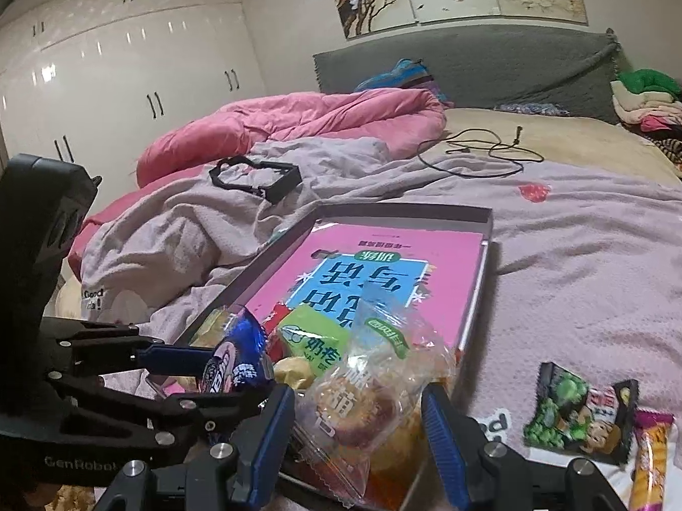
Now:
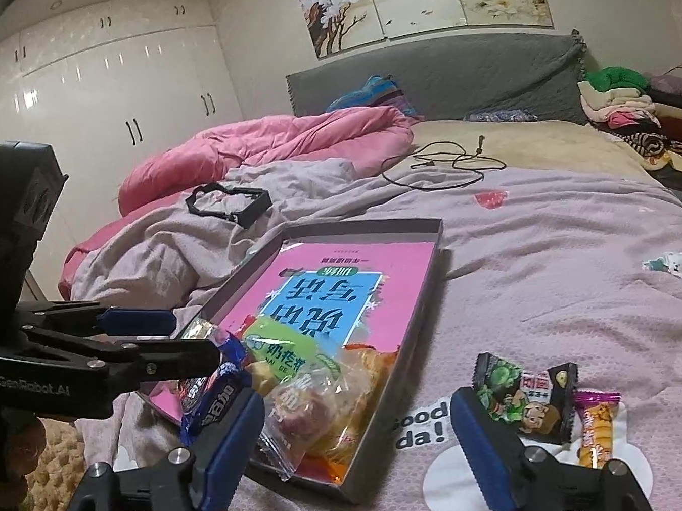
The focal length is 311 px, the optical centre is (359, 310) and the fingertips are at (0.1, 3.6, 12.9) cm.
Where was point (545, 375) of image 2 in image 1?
[611, 392]
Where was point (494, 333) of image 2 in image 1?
[551, 338]
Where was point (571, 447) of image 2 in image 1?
[626, 468]
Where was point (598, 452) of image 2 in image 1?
[654, 476]
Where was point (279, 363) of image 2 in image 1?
[319, 361]
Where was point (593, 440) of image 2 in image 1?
[651, 463]
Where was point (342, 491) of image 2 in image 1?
out of view
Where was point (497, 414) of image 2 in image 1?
[561, 431]
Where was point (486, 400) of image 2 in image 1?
[551, 415]
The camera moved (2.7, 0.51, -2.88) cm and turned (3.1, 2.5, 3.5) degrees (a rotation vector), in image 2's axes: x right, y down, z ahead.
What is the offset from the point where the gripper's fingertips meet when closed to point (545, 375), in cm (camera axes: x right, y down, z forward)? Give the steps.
Match in image 1: (611, 392)
Lens distortion: too large to triangulate
Depth ≈ 16.2 cm
Right of the camera ≈ 11.3 cm
Down from the camera ≈ 4.0 cm
Offset = (right, down, depth) − fingertips = (11.3, 4.0, 16.2) − (0.1, 3.6, 12.9) = (11.2, 0.4, 3.3) cm
Is that point where the fingertips would close? no
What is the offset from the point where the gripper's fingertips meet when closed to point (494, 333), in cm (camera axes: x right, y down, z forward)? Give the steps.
Match in image 1: (551, 338)
Lens distortion: too large to triangulate
Depth ≈ 22.8 cm
Right of the camera ≈ 10.6 cm
Down from the camera ≈ 1.8 cm
Offset = (right, down, depth) − fingertips = (10.6, 1.8, 22.8) − (0.1, 3.6, 12.9) = (10.5, -1.8, 9.9) cm
Is that point where the fingertips would close? no
